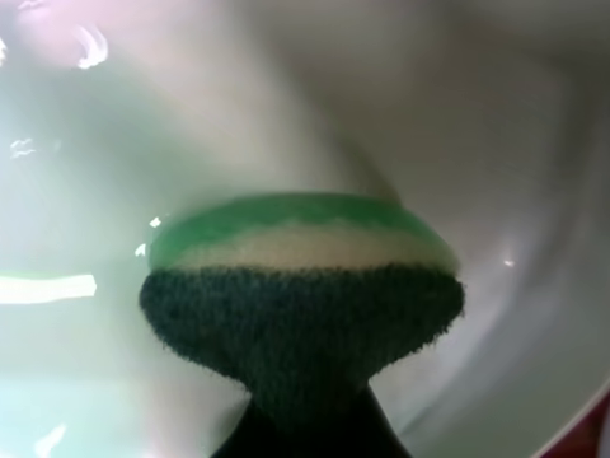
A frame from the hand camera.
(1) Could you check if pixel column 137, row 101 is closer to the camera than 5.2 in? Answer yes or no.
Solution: yes
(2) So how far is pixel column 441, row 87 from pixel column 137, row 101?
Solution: roughly 2.1 in
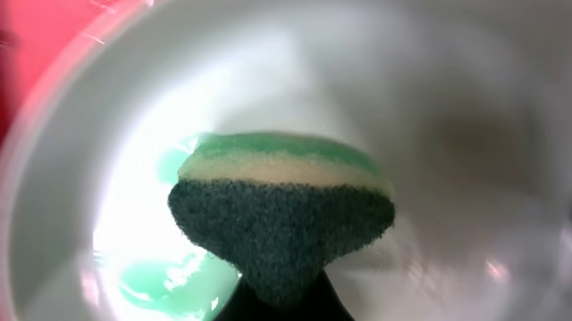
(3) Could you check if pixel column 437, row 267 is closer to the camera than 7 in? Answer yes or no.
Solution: yes
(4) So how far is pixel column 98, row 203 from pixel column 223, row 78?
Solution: roughly 2.2 in
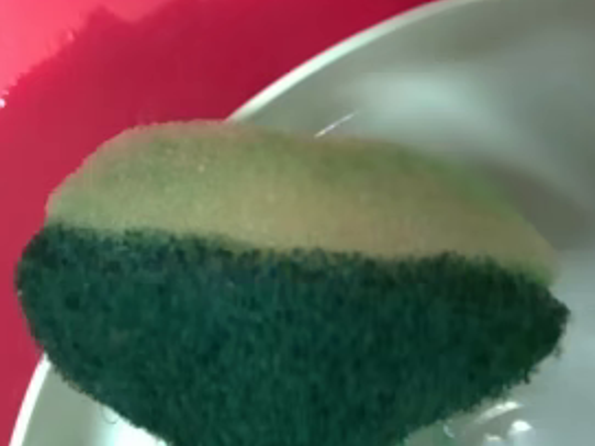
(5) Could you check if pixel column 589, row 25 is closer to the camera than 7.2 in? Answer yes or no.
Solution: yes
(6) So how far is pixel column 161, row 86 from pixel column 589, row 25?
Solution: roughly 3.0 in
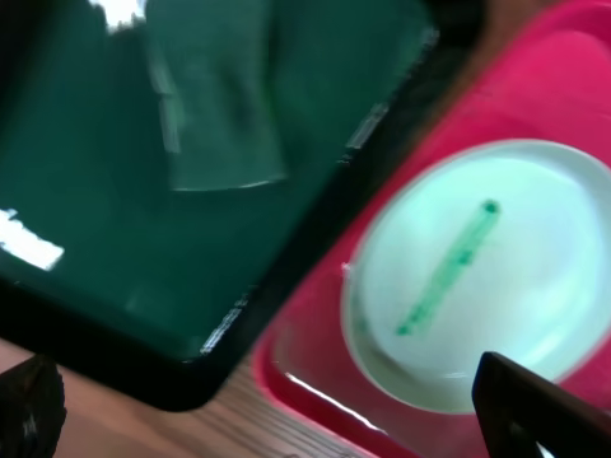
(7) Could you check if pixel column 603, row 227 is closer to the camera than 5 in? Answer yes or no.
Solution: no
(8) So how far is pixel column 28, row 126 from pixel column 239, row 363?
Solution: roughly 7.0 in
